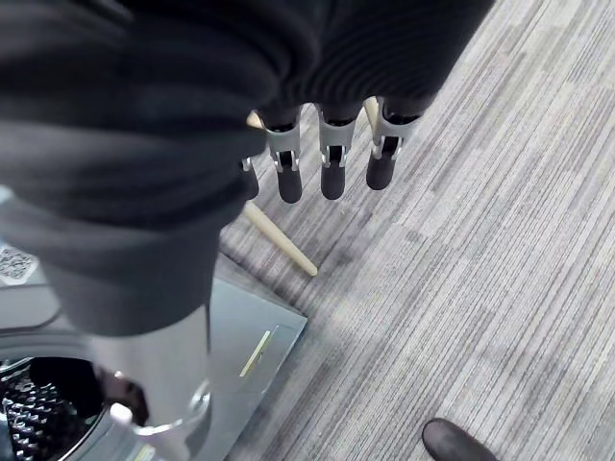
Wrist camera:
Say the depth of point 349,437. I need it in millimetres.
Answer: The depth is 526 mm.
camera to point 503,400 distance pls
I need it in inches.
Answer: That's 19 in.
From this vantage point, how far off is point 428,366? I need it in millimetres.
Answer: 528 mm from the camera.
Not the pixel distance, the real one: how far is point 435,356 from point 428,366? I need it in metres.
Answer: About 0.02 m, straight-line.
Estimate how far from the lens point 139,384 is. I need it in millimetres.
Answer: Point 139,384 sits about 82 mm away.
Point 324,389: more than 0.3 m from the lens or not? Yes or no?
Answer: Yes
